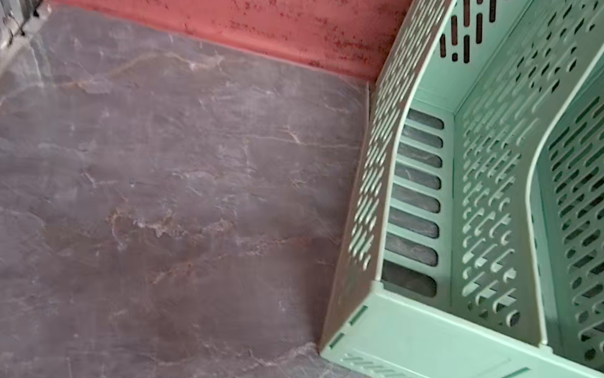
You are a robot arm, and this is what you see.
Input: Is distance camera to the spot at pixel (83, 315) smaller than 40 centimetres? Write 1 for yes and 0 for no.
Output: 1
Input: How much distance lies between the spot at pixel (251, 32) and the spot at pixel (564, 1), point to point in centimetres?
Output: 26.8
Input: am i right that the spot at pixel (251, 32) is further from camera than the spot at pixel (472, 326)
Write 1 for yes and 0 for no.
Output: 1
Input: The spot at pixel (478, 104) and the spot at pixel (263, 265): which of them is farther from the lens?
Output: spot at pixel (478, 104)
Input: please estimate depth for the spot at pixel (564, 1)
Give it in centimetres.
Output: 28.6
Input: What is the true 3D distance from the spot at pixel (478, 104) to the spot at pixel (378, 125) in centimetres?
Output: 10.2
Input: How much distance separates the camera from the spot at pixel (378, 125) in centimetres?
Output: 33.0
